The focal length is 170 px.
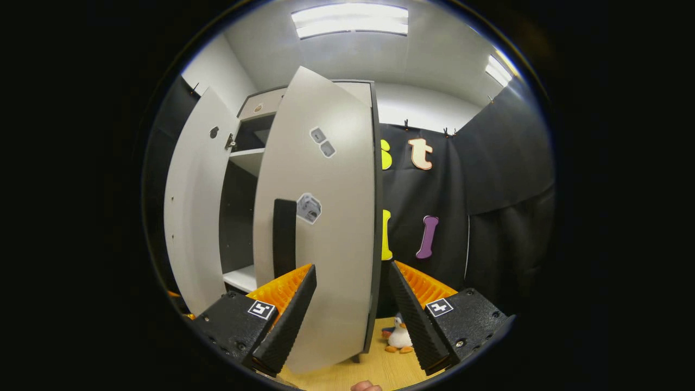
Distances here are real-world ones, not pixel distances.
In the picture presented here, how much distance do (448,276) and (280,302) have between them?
1073mm

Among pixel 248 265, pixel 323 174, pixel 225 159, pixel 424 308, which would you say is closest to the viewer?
pixel 424 308

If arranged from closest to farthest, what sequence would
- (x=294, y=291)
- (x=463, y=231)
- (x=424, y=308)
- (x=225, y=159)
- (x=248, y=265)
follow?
(x=424, y=308) → (x=294, y=291) → (x=225, y=159) → (x=248, y=265) → (x=463, y=231)

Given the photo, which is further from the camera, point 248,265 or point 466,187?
point 466,187

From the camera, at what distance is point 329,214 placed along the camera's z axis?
0.985ft

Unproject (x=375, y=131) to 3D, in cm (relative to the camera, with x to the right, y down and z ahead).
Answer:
(7.1, -22.4, 37.4)

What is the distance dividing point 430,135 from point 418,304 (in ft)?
3.771

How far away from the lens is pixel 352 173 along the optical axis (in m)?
0.336

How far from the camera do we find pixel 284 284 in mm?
107

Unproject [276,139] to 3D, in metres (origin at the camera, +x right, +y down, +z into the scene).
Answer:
(-0.123, -0.135, 0.237)

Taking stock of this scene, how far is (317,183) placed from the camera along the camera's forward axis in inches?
11.39

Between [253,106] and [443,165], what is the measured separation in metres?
1.085

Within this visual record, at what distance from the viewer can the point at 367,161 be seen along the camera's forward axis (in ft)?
1.178

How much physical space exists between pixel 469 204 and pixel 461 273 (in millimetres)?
516

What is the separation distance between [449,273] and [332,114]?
42.94 inches

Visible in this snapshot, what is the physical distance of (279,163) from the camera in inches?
9.63

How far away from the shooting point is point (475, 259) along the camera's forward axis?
0.707 metres

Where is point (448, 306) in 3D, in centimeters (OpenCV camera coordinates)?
(5.7, 6.4, 6.1)

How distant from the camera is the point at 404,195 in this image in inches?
32.63

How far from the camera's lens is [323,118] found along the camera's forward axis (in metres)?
0.298

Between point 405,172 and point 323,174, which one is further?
point 405,172

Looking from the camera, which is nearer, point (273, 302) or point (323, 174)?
point (273, 302)

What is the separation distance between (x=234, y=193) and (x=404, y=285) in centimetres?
64.6
